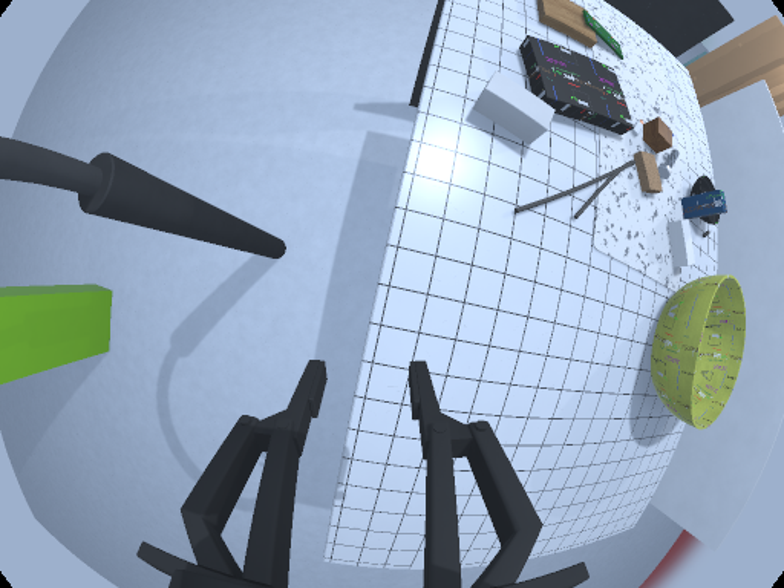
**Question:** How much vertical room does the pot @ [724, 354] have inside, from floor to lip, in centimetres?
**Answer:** 10

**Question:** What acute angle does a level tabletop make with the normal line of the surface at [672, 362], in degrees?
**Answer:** 9

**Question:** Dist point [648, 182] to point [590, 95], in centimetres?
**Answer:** 16

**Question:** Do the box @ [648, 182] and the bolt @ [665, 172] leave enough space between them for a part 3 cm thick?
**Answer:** No.

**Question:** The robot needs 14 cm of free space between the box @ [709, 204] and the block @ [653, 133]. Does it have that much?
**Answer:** No.

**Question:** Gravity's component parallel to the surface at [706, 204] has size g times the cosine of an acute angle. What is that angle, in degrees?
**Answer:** 0

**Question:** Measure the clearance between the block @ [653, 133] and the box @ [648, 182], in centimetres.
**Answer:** 3

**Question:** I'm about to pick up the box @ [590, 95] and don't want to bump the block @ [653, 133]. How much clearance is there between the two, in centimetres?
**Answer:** 6

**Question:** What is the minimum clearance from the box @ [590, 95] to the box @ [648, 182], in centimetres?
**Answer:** 4

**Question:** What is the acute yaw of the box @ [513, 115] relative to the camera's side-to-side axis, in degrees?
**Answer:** 28

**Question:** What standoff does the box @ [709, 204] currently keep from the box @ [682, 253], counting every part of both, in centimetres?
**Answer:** 4

